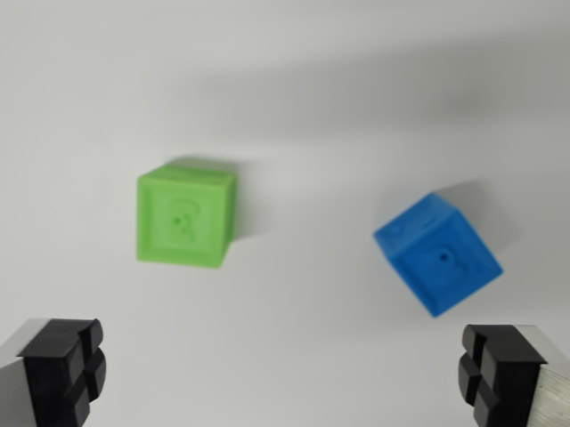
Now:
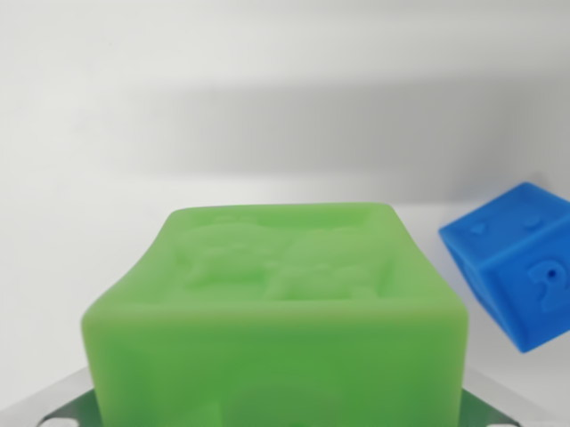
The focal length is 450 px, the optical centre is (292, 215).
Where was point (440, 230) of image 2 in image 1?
[374, 234]
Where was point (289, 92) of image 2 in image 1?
[250, 145]
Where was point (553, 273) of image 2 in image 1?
[445, 256]
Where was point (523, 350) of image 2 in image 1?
[434, 315]
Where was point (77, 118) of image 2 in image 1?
[102, 178]
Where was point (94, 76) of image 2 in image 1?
[113, 147]
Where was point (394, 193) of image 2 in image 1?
[336, 209]
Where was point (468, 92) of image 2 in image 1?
[378, 132]
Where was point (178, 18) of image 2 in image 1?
[167, 102]
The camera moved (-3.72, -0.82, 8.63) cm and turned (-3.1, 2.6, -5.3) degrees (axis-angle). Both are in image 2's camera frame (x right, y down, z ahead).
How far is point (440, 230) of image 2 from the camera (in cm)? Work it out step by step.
In image 1: (374, 234)
Lens distortion: small
Without the rotation = (374, 234) rotated by (3.1, -2.6, 5.3) degrees = (352, 216)
Disparity in x = 352 − 440 = -88 px
Pixels from centre = 352 − 292 = 60 px
Depth = (focal length × move right − pixels from centre × move ahead) / disparity = (450 × (-3.72) − 60 × 8.63) / (-88) = (-1674 − 517.8) / (-88) = -2191.8 / (-88) = 24.9 cm
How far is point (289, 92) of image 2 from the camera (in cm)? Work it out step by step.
In image 1: (250, 145)
Lens distortion: small
Without the rotation = (250, 145) rotated by (3.1, -2.6, 5.3) degrees = (237, 115)
Disparity in x = 237 − 289 = -52 px
Pixels from centre = 237 − 292 = -55 px
Depth = (focal length × move right − pixels from centre × move ahead) / disparity = (450 × (-3.72) − (-55) × 8.63) / (-52) = (-1674 − (-474.65)) / (-52) = -1199.35 / (-52) = 23.1 cm
